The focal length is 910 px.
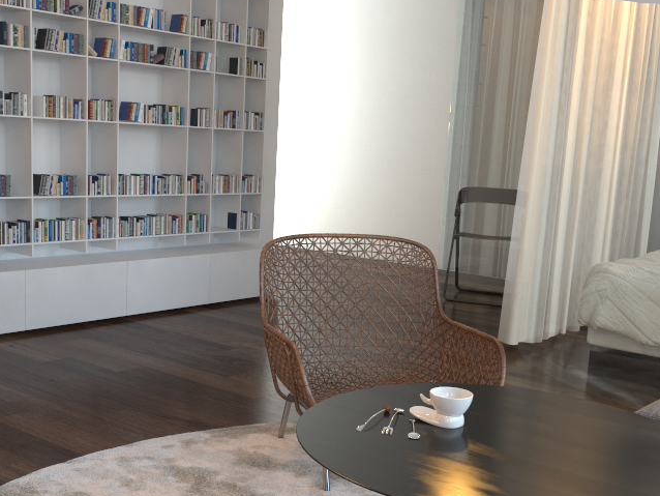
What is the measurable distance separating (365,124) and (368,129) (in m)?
0.06

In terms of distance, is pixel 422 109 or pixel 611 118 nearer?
pixel 611 118

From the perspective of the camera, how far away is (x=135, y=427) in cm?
324

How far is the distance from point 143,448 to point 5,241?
202cm

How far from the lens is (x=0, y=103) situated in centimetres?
452

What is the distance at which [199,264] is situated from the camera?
5482 mm

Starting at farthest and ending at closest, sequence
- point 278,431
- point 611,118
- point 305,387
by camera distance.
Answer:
point 611,118 → point 278,431 → point 305,387

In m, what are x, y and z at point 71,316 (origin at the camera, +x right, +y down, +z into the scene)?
(-1.36, 0.36, 4.79)

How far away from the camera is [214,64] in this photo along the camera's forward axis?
5583mm

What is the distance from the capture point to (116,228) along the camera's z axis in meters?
5.13

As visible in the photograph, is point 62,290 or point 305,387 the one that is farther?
point 62,290

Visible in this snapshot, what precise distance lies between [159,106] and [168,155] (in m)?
0.37

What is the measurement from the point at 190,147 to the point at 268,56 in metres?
0.96

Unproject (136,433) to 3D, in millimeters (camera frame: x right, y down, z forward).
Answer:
(-682, 650, 3175)

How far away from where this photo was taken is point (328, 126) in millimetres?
8553

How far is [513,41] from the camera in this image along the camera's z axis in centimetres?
377

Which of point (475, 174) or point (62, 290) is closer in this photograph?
point (475, 174)

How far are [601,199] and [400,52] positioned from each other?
4.71 meters

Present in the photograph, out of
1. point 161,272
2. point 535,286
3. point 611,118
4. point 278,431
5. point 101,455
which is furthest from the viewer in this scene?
point 161,272

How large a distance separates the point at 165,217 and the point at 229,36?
3.90ft

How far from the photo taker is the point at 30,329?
4.70 metres

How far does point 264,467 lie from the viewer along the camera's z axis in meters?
2.89

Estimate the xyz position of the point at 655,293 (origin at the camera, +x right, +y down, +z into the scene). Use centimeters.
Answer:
(123, 17, 346)
